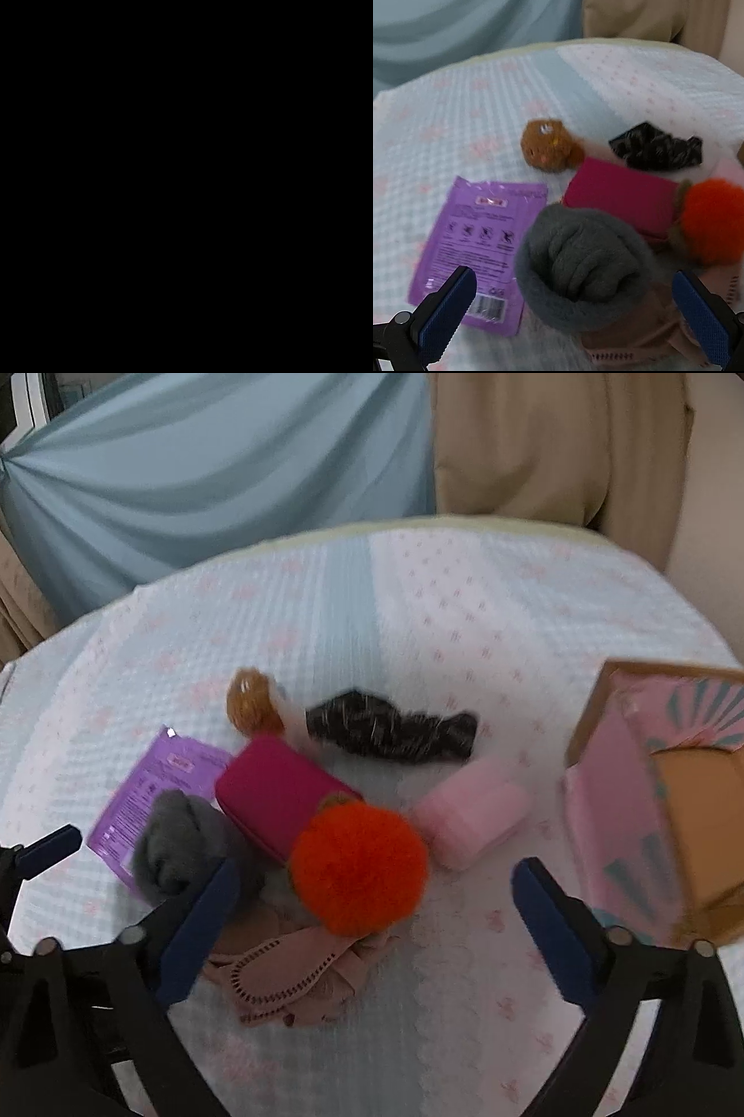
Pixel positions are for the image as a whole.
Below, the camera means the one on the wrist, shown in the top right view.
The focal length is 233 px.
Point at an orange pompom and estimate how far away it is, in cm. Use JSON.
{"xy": [716, 221], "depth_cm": 15.2}
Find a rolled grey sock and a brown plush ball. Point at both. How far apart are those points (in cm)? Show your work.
Rolled grey sock: at (581, 263), depth ≈ 13.1 cm
Brown plush ball: at (547, 145), depth ≈ 25.1 cm
Gap across the image ≈ 10.6 cm
Depth gap = 25.1 − 13.1 = 12.0 cm
Distance = √(gap across the image² + depth gap²) = √(10.6² + 12.0²) = 16.0 cm
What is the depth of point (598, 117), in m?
0.336
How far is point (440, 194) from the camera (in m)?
0.245
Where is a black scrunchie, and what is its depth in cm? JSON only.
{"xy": [656, 148], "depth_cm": 24.2}
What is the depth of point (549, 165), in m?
0.256
